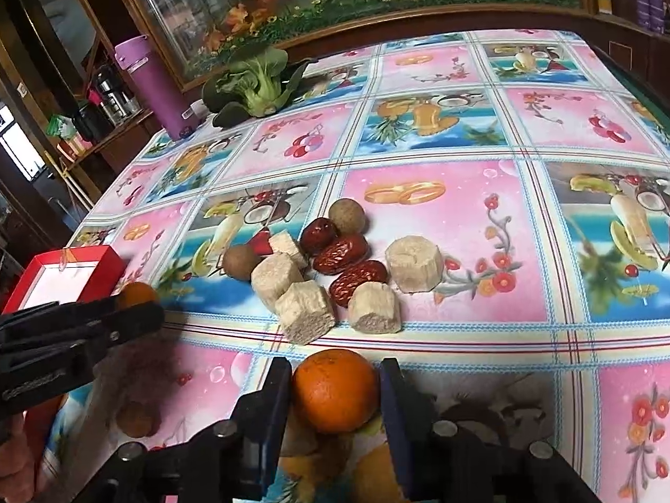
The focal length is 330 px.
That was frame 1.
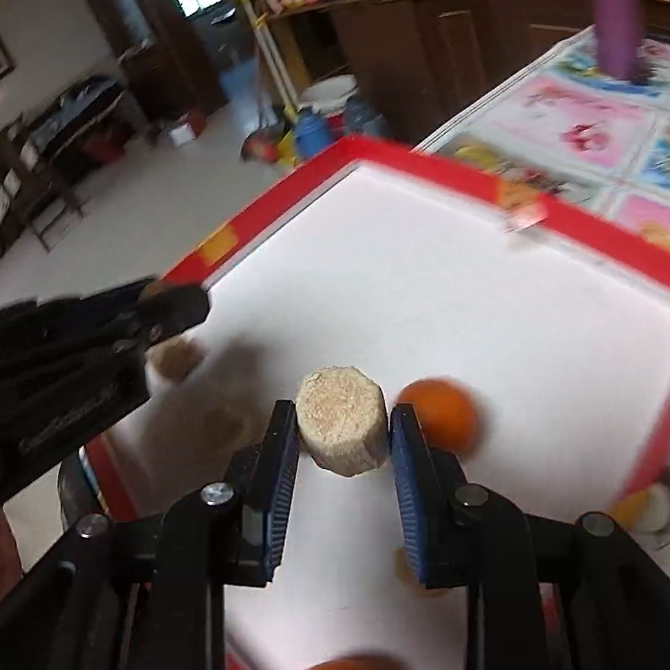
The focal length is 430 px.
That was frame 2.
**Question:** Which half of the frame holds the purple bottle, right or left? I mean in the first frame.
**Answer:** left

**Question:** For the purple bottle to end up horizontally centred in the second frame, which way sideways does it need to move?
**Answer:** left

